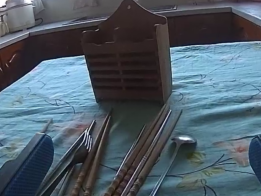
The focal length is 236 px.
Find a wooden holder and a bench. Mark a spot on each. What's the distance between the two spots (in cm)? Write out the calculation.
Wooden holder: at (128, 56), depth ≈ 39.9 cm
Bench: at (259, 95), depth ≈ 38.0 cm
Offset in the image plane ≈ 23.8 cm
Depth offset = 39.9 - 38.0 = 1.9 cm
Straight-line distance = sqrt(offset in the image plane^2 + depth offset^2) = sqrt(23.8^2 + 1.9^2) = 23.9 cm
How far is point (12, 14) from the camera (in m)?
1.77
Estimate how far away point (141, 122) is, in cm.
36.2
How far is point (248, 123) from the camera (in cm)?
31.3
